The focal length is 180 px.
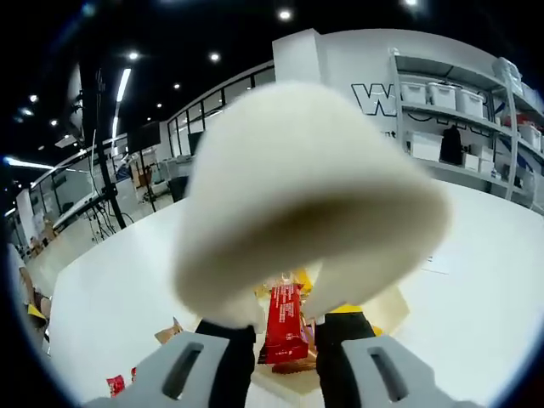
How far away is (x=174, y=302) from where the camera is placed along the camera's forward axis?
18.7cm

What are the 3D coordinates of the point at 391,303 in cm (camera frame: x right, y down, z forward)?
(10.7, 8.9, 13.4)

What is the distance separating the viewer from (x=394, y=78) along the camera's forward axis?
108.7 centimetres

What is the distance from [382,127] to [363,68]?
88.2 centimetres

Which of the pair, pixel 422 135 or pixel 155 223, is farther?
pixel 422 135

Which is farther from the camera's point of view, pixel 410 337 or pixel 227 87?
pixel 227 87

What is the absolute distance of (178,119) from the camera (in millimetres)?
4565

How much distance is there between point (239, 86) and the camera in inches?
122.99

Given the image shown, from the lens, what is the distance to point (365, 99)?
5.949ft

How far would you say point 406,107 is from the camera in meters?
1.261

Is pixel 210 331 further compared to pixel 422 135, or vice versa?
pixel 422 135

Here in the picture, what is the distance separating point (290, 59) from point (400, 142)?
71.95 inches

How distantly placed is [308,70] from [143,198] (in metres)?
4.199

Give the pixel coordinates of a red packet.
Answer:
(285, 324)

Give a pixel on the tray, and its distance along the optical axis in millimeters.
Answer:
(399, 307), 126 millimeters

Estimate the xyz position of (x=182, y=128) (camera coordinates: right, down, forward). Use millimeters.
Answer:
(-3121, -2628, 4600)

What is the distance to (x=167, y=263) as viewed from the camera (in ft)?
0.868

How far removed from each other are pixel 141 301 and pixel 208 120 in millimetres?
4919

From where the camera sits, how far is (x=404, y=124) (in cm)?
166.6
